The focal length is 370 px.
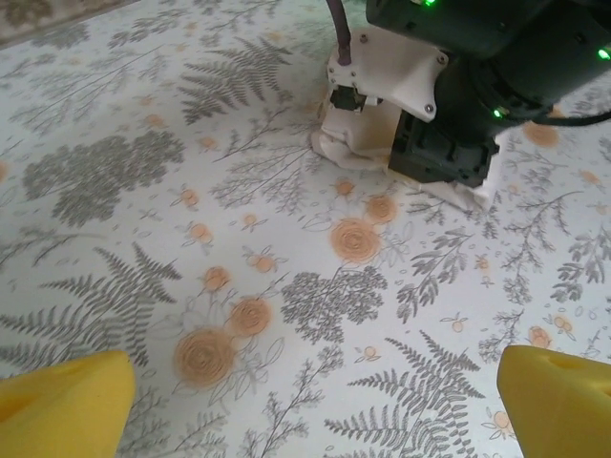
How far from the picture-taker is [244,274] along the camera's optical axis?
285mm

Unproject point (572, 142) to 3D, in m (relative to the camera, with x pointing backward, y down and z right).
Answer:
(-0.403, -0.095, 0.289)

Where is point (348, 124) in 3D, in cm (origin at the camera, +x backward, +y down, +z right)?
(-34.7, -9.8, 3.7)

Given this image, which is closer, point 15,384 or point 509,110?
point 15,384

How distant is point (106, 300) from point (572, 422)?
275 mm

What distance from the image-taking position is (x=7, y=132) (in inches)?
12.84

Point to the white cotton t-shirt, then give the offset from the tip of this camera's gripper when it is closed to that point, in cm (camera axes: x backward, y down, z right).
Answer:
[329, 151], offset (-25.7, -10.8, 1.8)

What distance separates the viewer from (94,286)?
10.54 inches

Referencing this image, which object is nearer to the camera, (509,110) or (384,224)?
(509,110)

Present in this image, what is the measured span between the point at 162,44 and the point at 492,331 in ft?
1.417

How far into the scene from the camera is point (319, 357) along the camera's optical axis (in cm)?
26.1

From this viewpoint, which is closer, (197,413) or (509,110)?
(509,110)

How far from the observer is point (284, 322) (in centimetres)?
27.1

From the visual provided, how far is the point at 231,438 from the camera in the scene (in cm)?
23.1

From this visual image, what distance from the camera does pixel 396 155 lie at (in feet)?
0.901

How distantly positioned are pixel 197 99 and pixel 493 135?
27.6 cm

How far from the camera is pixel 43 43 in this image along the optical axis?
15.25 inches

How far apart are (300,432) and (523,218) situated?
0.270 m
